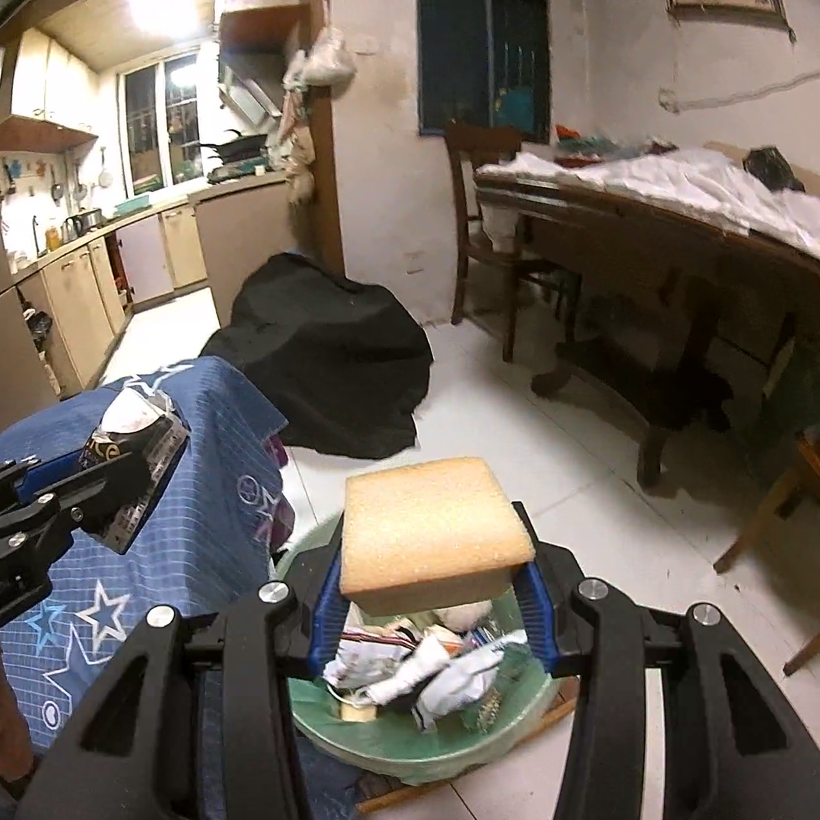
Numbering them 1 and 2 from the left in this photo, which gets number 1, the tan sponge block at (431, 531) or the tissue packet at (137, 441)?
the tissue packet

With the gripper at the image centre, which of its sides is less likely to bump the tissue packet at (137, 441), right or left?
right

